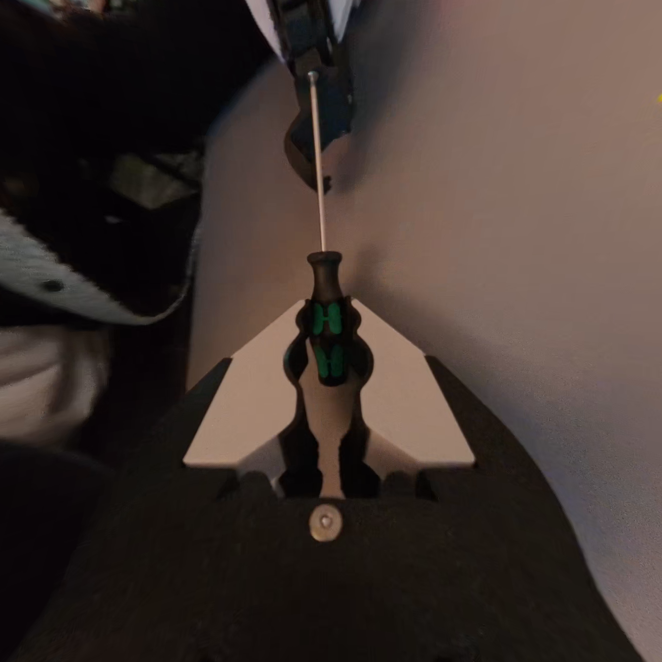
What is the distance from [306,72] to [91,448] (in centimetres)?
42.5

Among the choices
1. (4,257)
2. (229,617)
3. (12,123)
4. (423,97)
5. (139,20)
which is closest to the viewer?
(229,617)

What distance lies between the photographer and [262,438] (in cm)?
6.8

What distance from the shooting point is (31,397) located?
262mm

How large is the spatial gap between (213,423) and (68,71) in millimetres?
429

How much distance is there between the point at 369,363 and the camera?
0.304 ft

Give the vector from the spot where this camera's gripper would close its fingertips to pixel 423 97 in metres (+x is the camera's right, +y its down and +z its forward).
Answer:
(0.052, -0.115, 0.002)

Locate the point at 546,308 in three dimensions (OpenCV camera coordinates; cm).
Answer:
(7.8, -0.8, 10.1)

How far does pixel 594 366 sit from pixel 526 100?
0.376 ft

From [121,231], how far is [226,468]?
0.38 meters

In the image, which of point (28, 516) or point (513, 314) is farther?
point (28, 516)

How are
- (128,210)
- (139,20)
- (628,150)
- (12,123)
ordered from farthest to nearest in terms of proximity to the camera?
1. (128,210)
2. (139,20)
3. (12,123)
4. (628,150)

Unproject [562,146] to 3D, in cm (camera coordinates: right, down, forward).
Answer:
(9.0, -7.1, 10.7)

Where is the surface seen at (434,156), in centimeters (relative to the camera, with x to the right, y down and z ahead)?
(5.3, -9.0, 14.3)

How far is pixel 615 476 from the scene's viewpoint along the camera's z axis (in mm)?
82

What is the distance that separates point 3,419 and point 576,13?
45.4 cm

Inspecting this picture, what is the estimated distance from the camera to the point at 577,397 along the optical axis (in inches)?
3.58

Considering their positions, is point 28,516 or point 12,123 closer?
point 28,516

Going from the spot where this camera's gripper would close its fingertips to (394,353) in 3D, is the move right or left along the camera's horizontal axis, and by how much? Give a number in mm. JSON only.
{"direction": "right", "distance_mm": 23}

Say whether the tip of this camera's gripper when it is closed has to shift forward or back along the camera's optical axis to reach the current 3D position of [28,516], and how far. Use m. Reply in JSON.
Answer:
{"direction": "forward", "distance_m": 0.040}

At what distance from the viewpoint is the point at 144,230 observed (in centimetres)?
35.5

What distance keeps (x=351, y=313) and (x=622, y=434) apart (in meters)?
0.10

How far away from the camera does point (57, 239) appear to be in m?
0.26

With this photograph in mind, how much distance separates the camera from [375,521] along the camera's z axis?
0.163 ft

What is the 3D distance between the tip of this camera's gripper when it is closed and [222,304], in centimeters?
14.6

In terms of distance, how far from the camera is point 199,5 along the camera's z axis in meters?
0.25

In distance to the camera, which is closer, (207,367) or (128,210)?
(207,367)
